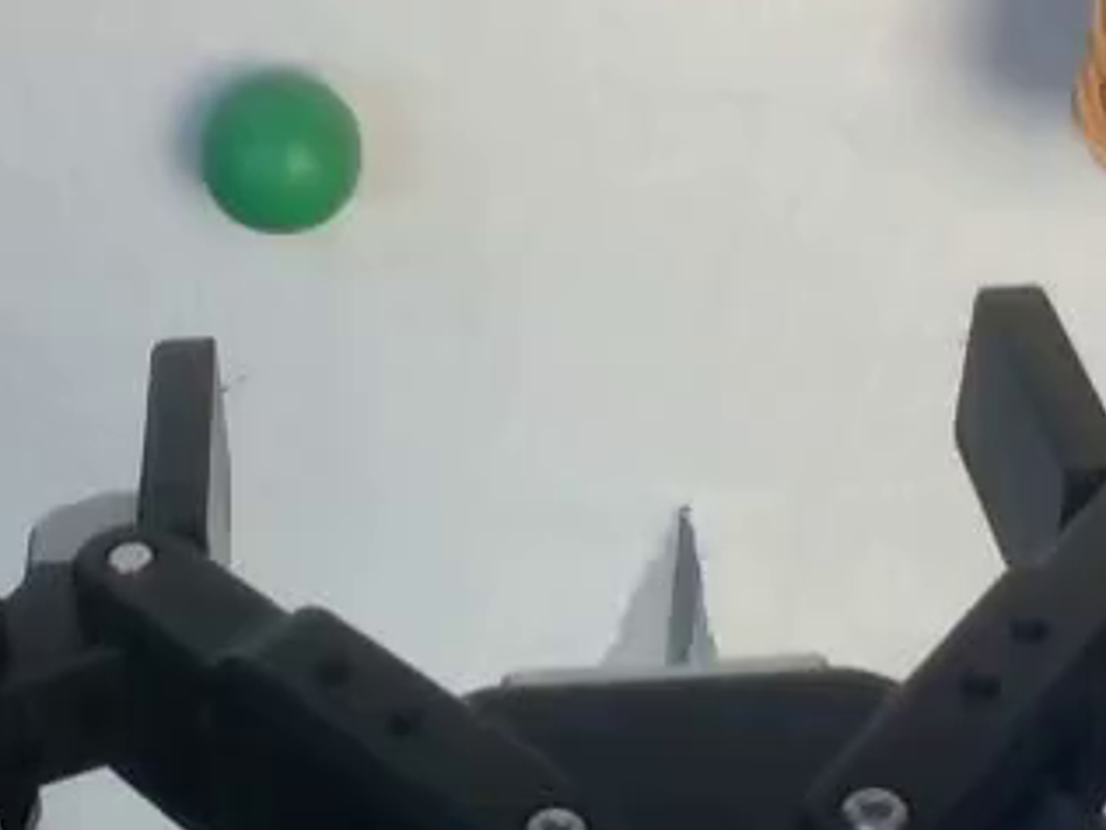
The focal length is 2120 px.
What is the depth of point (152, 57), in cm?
58.4
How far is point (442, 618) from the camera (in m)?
0.739
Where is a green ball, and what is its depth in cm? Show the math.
Pixel: (278, 134)
Endpoints: (281, 75), (281, 232)
Apparent span = 232 - 75 = 157 px
Real span ≈ 4.1 cm
Distance from the camera = focal length · real span / apparent span = 2120 · 4.1 / 157 = 55.4 cm
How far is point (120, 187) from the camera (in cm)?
61.4
